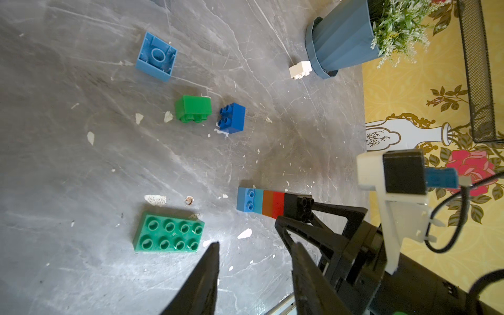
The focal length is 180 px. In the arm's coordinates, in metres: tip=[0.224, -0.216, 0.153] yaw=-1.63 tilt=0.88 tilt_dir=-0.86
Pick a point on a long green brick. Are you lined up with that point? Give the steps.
Long green brick: at (168, 231)
Spot straight below the gripper: (171, 209)
Gap right in the picture ~ -0.009 m
Gap up in the picture ~ -0.016 m
Picture right, in the arm's axes = (cos(yaw), sin(yaw)) = (cos(-1.63), sin(-1.63)) = (-0.059, -0.998)
Picture up, in the arm's axes = (-sin(yaw), cos(yaw)) = (0.998, -0.059)
Move = gap right * picture right + gap up * picture up = -0.009 * (-0.059, -0.998) + (-0.016) * (0.998, -0.059) = (-0.015, 0.010) m
Target = tip + move = (0.224, -0.216) + (-0.015, 0.010) = (0.209, -0.206) m
Distance to move = sqrt((-0.015)**2 + 0.010**2) = 0.018 m
Lined up (within 0.02 m)? 0.018 < 0.02, so yes
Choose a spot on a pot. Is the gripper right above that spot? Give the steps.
Pot: at (340, 35)
Spot straight below the gripper: (171, 209)
Gap right in the picture ~ 0.288 m
Gap up in the picture ~ 0.297 m
Picture right, in the arm's axes = (cos(yaw), sin(yaw)) = (cos(-1.63), sin(-1.63)) = (-0.059, -0.998)
Picture up, in the arm's axes = (-sin(yaw), cos(yaw)) = (0.998, -0.059)
Move = gap right * picture right + gap up * picture up = 0.288 * (-0.059, -0.998) + 0.297 * (0.998, -0.059) = (0.279, -0.305) m
Target = tip + move = (0.224, -0.216) + (0.279, -0.305) = (0.503, -0.521) m
Distance to move = sqrt(0.279**2 + (-0.305)**2) = 0.413 m
Lined up (within 0.02 m)? 0.413 >= 0.02, so no
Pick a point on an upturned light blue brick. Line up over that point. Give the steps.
Upturned light blue brick: at (156, 56)
Spot straight below the gripper: (171, 209)
Gap right in the picture ~ -0.026 m
Gap up in the picture ~ 0.157 m
Picture right, in the arm's axes = (cos(yaw), sin(yaw)) = (cos(-1.63), sin(-1.63)) = (-0.059, -0.998)
Picture up, in the arm's axes = (-sin(yaw), cos(yaw)) = (0.998, -0.059)
Move = gap right * picture right + gap up * picture up = -0.026 * (-0.059, -0.998) + 0.157 * (0.998, -0.059) = (0.158, 0.017) m
Target = tip + move = (0.224, -0.216) + (0.158, 0.017) = (0.382, -0.199) m
Distance to move = sqrt(0.158**2 + 0.017**2) = 0.159 m
Lined up to begin with (within 0.02 m)? 0.159 >= 0.02, so no
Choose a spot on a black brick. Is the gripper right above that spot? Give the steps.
Black brick: at (290, 203)
Spot straight below the gripper: (171, 209)
Gap right in the picture ~ 0.111 m
Gap up in the picture ~ 0.006 m
Picture right, in the arm's axes = (cos(yaw), sin(yaw)) = (cos(-1.63), sin(-1.63)) = (-0.059, -0.998)
Picture up, in the arm's axes = (-sin(yaw), cos(yaw)) = (0.998, -0.059)
Move = gap right * picture right + gap up * picture up = 0.111 * (-0.059, -0.998) + 0.006 * (0.998, -0.059) = (-0.001, -0.111) m
Target = tip + move = (0.224, -0.216) + (-0.001, -0.111) = (0.223, -0.327) m
Distance to move = sqrt((-0.001)**2 + (-0.111)**2) = 0.111 m
Lined up (within 0.02 m)? 0.111 >= 0.02, so no
